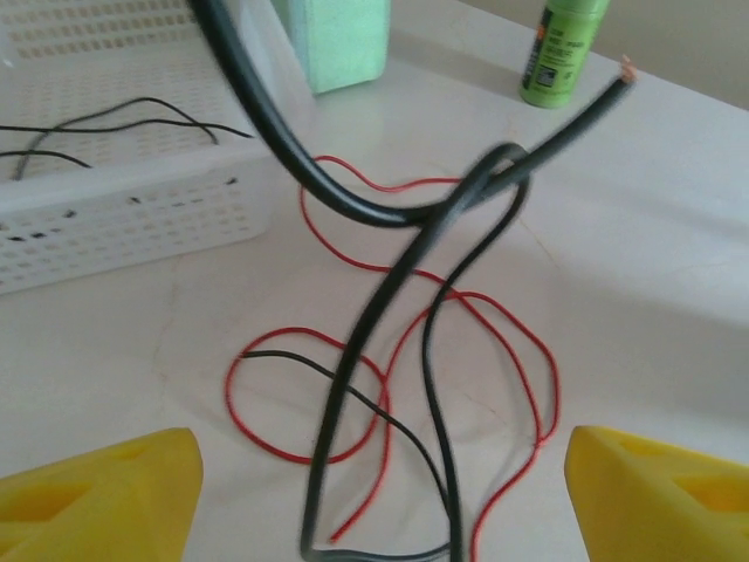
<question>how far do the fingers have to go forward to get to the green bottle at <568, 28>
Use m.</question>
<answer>0.375 m</answer>
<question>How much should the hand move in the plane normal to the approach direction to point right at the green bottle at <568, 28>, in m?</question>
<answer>right: 0.160 m, up: 0.097 m</answer>
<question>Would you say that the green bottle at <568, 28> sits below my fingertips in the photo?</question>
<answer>no</answer>
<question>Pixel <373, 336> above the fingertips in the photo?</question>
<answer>yes</answer>
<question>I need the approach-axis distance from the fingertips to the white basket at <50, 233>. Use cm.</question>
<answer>16.1 cm</answer>
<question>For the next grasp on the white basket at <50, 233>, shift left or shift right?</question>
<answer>left</answer>
